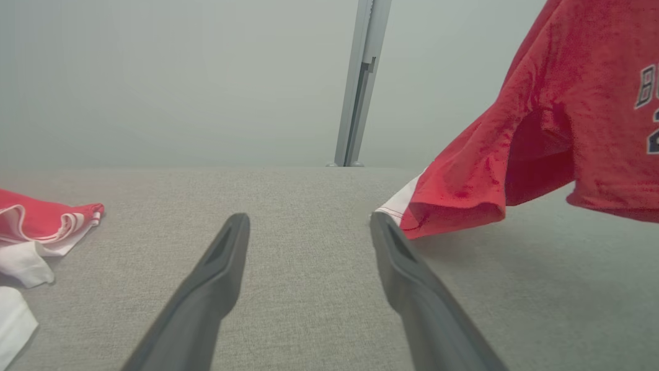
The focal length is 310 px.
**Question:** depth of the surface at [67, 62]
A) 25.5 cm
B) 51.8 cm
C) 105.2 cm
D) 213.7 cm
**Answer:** B)

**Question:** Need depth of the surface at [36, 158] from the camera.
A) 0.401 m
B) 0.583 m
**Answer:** B)

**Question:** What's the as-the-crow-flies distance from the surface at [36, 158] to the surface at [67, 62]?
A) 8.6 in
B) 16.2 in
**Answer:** A)

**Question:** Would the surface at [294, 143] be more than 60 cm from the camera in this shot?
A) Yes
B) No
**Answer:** A)

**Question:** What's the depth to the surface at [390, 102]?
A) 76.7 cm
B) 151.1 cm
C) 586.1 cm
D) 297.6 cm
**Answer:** A)

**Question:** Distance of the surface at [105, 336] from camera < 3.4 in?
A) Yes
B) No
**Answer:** B)

